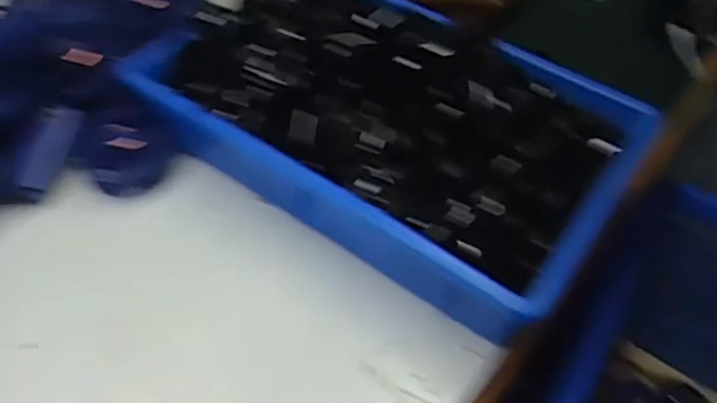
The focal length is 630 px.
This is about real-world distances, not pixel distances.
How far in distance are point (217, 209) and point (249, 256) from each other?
0.057 metres

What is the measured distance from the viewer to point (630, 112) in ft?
1.997

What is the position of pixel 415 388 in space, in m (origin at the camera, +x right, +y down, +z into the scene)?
(0.043, 0.142, 0.483)

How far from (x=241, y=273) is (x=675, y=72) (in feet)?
2.041

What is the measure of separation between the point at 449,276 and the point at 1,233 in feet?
1.286

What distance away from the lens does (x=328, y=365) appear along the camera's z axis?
52.6cm

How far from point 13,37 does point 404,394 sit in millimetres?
470

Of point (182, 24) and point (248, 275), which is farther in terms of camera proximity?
point (182, 24)

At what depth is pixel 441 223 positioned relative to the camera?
49.9cm

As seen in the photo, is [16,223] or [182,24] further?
[182,24]

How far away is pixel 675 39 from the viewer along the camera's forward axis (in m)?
0.844

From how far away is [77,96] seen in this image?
587 mm

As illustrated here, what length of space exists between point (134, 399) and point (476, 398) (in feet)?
0.934

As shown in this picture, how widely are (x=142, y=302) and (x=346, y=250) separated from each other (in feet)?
0.625

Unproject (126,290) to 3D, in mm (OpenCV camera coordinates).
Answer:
(-210, 80, 574)

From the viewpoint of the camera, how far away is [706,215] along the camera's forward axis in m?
1.147

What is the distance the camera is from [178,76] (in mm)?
589

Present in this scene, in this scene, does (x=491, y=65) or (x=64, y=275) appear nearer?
(x=64, y=275)

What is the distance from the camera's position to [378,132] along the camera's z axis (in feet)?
1.935

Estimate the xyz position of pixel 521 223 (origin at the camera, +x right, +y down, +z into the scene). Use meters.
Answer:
(0.132, 0.018, 0.516)

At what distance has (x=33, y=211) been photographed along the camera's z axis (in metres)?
0.572
